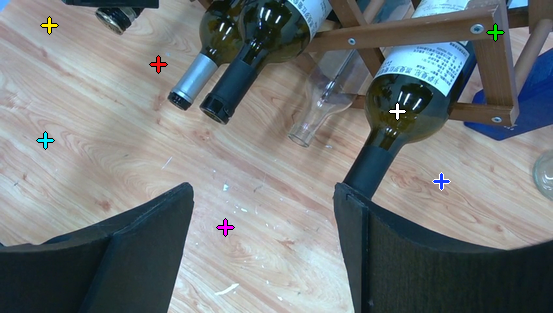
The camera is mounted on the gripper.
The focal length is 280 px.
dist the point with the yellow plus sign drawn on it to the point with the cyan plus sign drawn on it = 0.20 m
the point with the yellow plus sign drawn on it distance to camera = 0.46 m
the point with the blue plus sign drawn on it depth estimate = 0.40 m
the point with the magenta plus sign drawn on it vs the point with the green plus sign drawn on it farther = the point with the magenta plus sign drawn on it
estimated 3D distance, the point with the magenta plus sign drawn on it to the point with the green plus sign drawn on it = 0.35 m
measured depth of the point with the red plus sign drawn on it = 0.44 m
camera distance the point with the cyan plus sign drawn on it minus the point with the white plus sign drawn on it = 0.18 m
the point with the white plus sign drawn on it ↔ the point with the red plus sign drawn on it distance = 0.37 m
